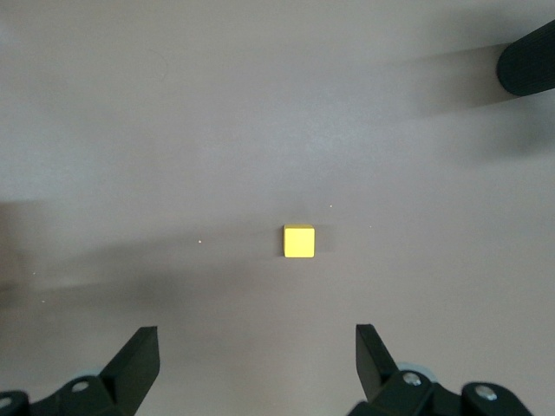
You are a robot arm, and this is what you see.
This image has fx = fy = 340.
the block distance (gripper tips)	41 cm
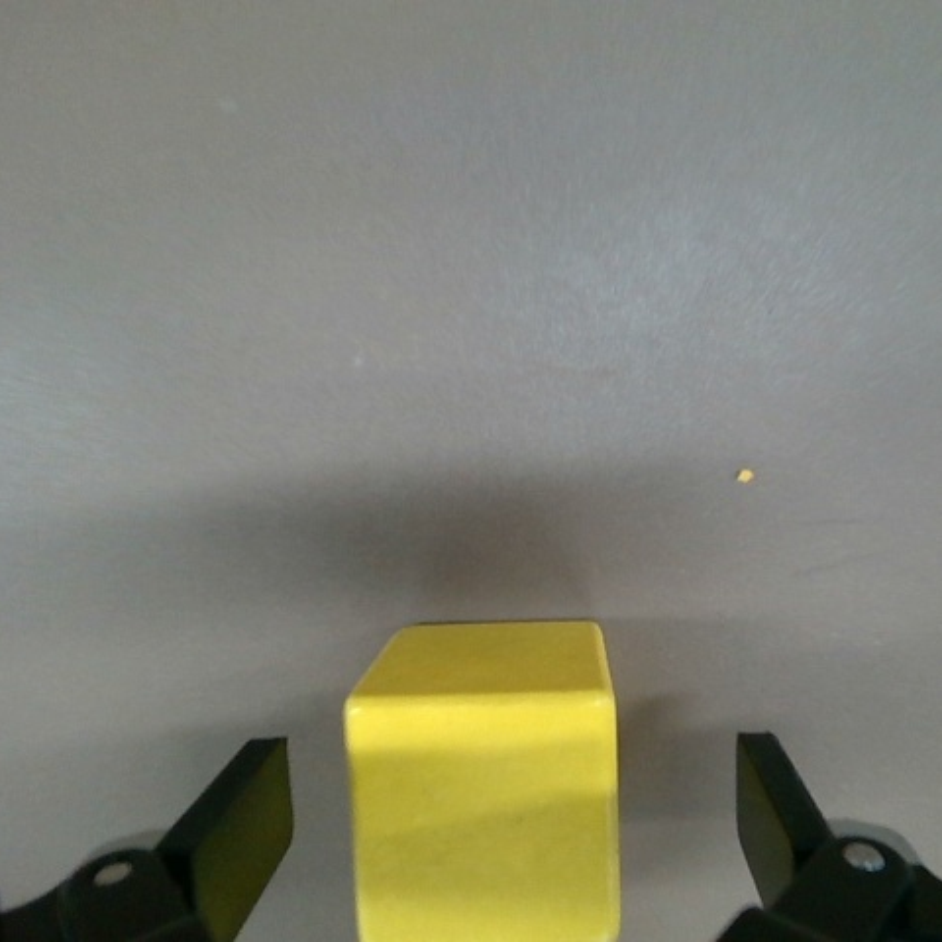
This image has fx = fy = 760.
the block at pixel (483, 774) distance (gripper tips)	3 cm
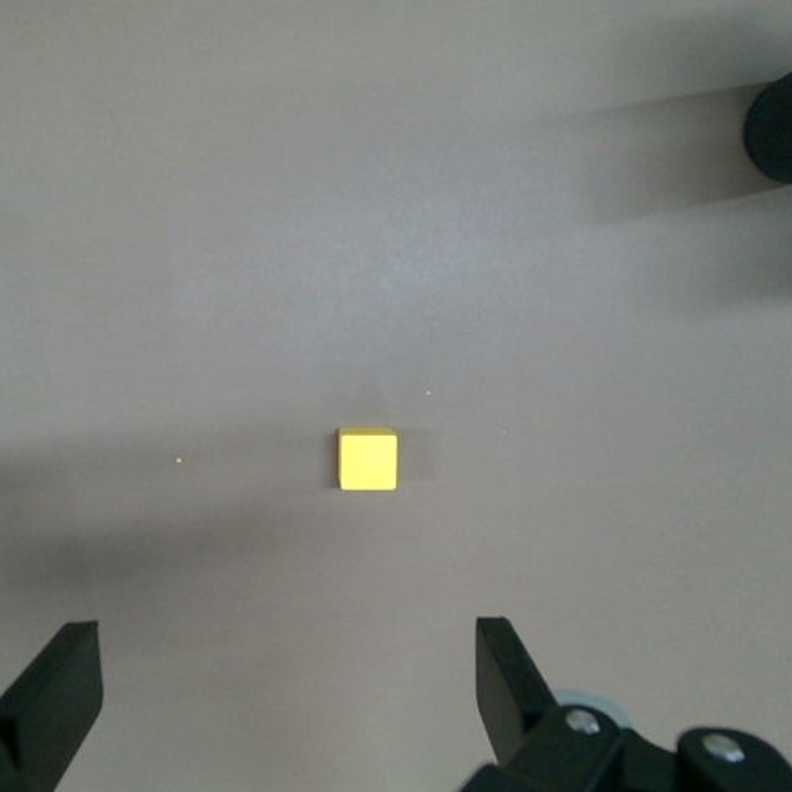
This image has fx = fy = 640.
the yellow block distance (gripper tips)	41 cm
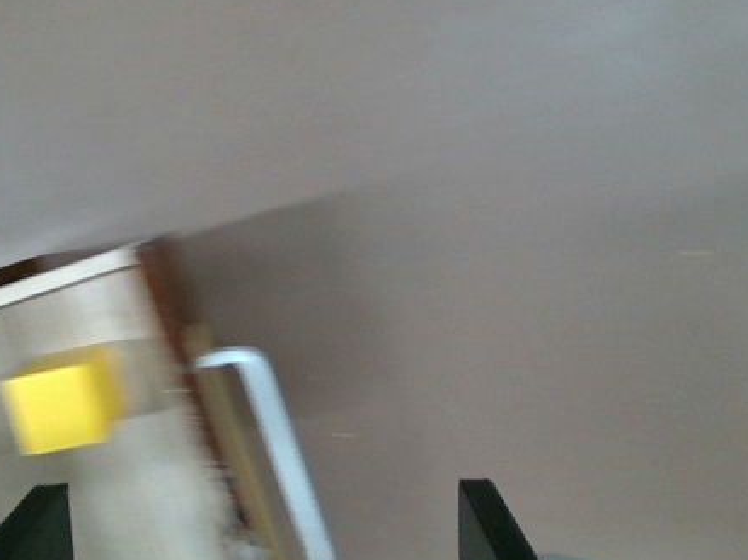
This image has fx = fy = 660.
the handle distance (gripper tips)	27 cm
